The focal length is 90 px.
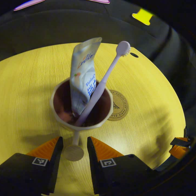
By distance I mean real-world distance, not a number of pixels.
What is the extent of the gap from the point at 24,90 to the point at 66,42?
332 millimetres

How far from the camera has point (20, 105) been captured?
6.29 inches

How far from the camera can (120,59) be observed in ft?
1.15

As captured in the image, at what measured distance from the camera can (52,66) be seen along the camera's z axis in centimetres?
24.8

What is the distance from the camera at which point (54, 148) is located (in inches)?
3.34

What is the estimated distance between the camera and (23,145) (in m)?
0.12

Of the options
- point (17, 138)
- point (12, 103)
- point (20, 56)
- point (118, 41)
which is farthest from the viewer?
point (118, 41)

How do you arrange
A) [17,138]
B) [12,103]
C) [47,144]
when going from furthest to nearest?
[12,103] → [17,138] → [47,144]

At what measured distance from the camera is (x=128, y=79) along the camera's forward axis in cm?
29.3

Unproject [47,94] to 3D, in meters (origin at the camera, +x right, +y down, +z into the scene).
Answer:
(-0.129, -0.012, 0.197)

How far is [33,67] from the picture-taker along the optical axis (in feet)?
0.75

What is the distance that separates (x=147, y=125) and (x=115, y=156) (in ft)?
0.64

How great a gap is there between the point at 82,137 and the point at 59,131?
2.04 inches

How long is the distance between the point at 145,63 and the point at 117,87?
330 mm

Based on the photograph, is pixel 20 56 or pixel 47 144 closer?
pixel 47 144

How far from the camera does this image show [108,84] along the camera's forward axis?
256 millimetres

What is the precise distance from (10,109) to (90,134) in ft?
0.74

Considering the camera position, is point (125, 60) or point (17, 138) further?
point (125, 60)

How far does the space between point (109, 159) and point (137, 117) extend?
18.9 centimetres

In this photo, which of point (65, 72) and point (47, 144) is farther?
point (65, 72)

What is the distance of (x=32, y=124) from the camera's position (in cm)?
15.0

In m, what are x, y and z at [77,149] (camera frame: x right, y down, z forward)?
(-0.027, 0.094, 0.115)

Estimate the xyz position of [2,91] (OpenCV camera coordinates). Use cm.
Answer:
(-30.6, -2.8, 15.2)
